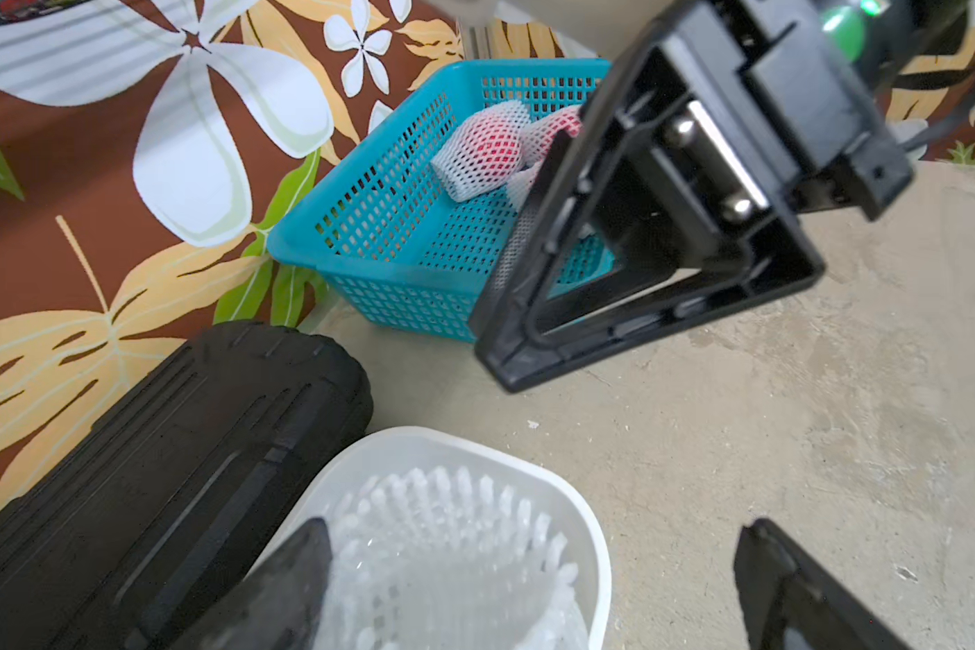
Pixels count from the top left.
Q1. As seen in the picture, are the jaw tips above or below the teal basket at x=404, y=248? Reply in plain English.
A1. The jaw tips appear below the teal basket at x=404, y=248 in the picture.

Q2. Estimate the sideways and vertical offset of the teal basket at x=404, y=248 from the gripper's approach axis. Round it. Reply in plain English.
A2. To line the gripper up with the teal basket at x=404, y=248 in its own frame, it should move 13 cm left and 10 cm down.

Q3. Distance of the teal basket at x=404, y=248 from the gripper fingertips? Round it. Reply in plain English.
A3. Distance from the claw tips to the teal basket is estimated at 41 cm.

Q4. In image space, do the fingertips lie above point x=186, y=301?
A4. No.

